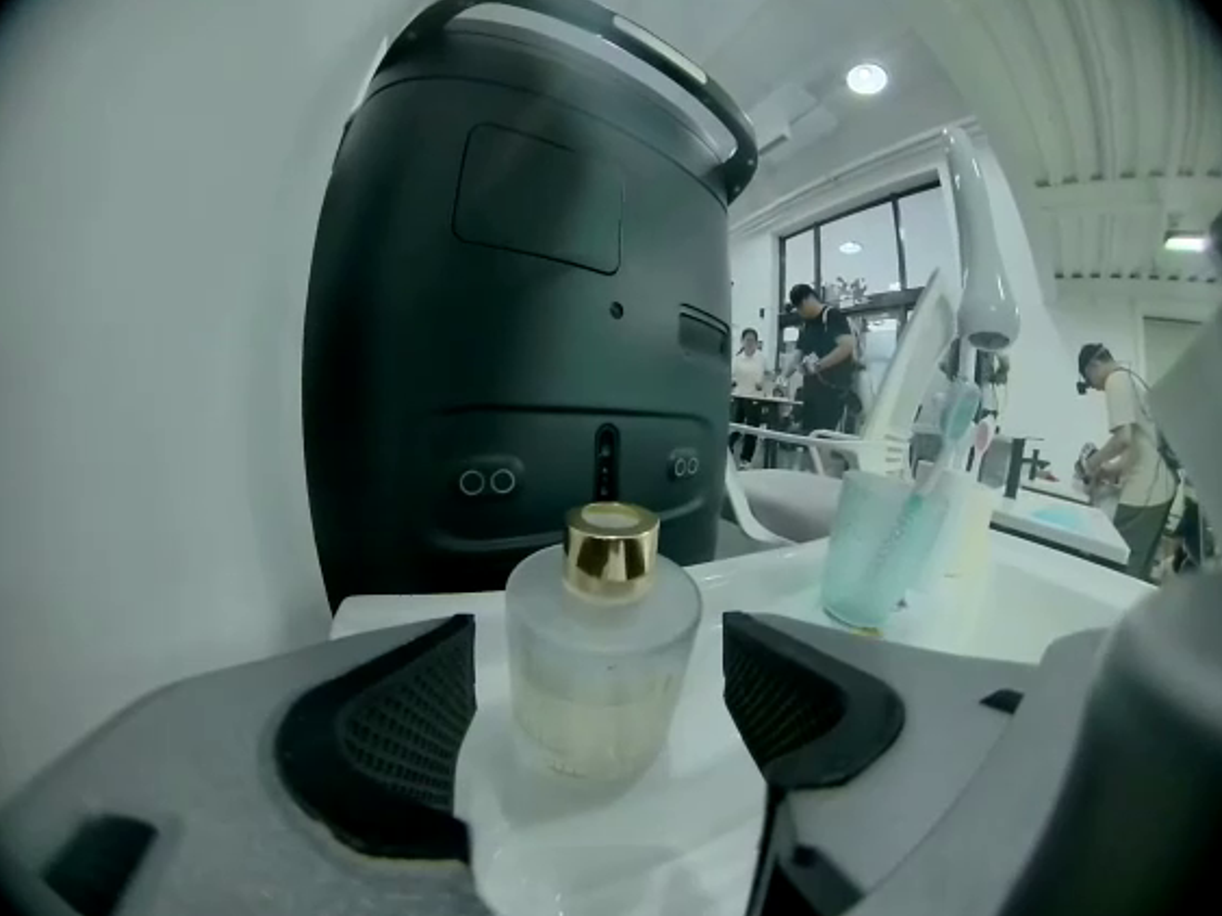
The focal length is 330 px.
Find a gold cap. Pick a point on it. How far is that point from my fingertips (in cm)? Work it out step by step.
Where the fingertips would meet: pixel (628, 606), depth ≈ 11.0 cm
Gold cap: pixel (613, 541), depth ≈ 8.9 cm
Forward = object depth − fingertip depth = 8.9 − 11.0 = -2.1 cm
Right of the fingertips ≈ -0.6 cm
Down from the fingertips ≈ -3.0 cm
Straight-line distance = √(forward² + right² + down²) = √((-2.1)² + (-0.6)² + (-3.0)²) = 3.7 cm
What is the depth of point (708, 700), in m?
0.127
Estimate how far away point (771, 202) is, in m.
4.796
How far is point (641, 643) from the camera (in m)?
0.085
